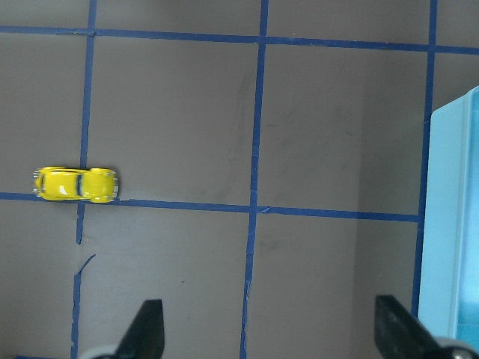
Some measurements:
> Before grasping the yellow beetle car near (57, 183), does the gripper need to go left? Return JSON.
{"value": true}
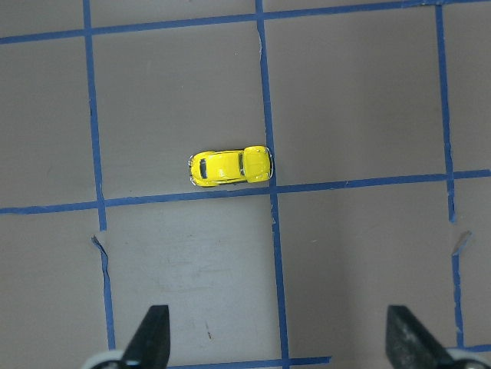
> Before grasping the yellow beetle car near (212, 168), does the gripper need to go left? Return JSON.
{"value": true}
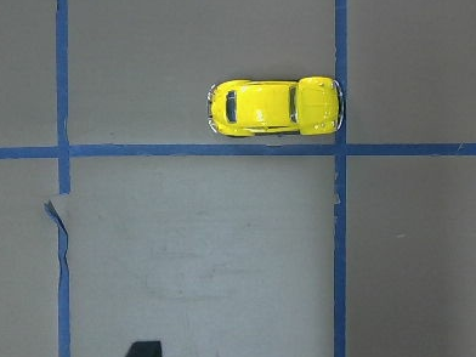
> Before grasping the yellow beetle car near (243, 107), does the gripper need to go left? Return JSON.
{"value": true}
